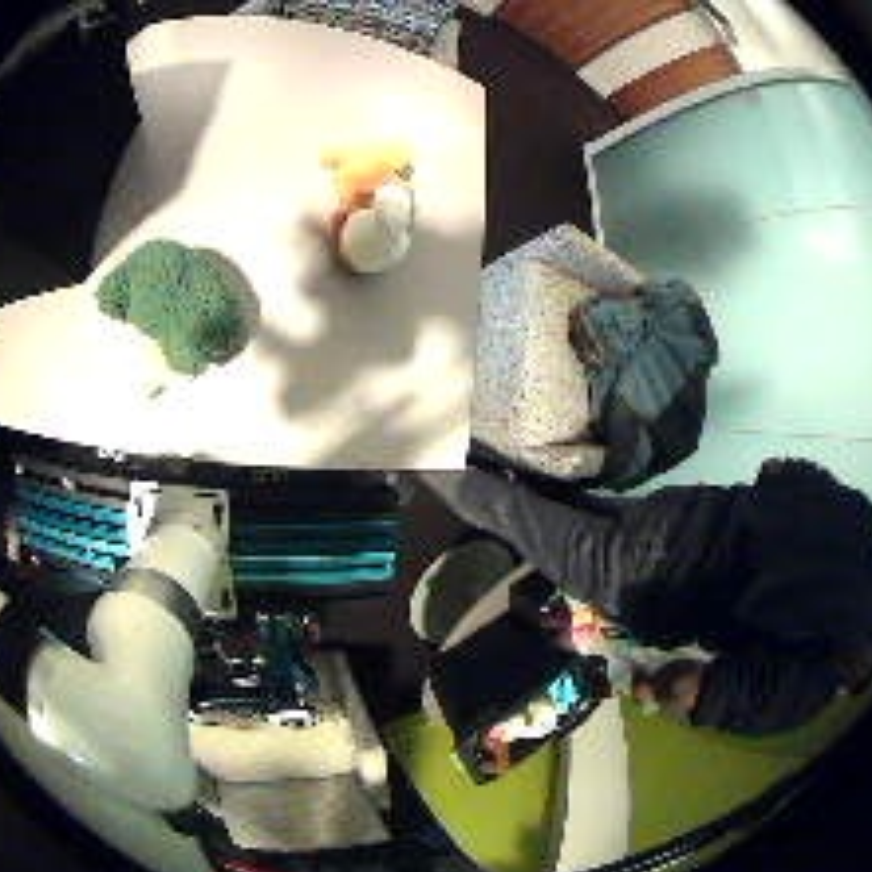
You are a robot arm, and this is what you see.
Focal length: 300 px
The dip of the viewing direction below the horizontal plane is 60 degrees.
